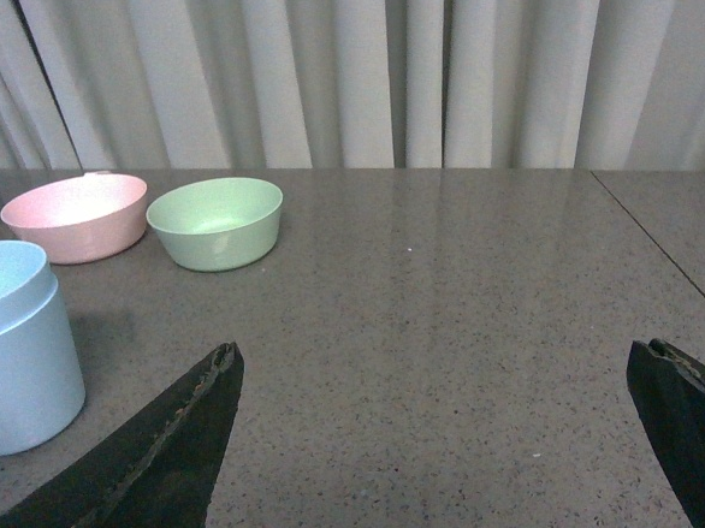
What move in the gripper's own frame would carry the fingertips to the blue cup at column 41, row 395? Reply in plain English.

Shift 19 cm left, 12 cm down and 10 cm forward.

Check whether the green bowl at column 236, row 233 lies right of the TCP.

no

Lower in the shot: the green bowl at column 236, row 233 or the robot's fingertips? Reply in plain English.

In the shot, the robot's fingertips appear lower than the green bowl at column 236, row 233.

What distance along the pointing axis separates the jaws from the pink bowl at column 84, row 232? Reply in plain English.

28 cm.

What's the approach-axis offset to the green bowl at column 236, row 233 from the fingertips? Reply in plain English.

About 27 cm along the axis.

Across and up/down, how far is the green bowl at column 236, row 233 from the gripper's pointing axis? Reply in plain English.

In the gripper frame, pointing the fingers straight at the green bowl at column 236, row 233 calls for a shift of 13 cm left and 12 cm down.

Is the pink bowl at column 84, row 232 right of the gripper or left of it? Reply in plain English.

Should be left.

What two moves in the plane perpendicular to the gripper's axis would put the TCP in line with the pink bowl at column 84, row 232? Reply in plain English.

Aligning the claw with the pink bowl at column 84, row 232 in the end effector's frame takes 26 cm left and 13 cm down.

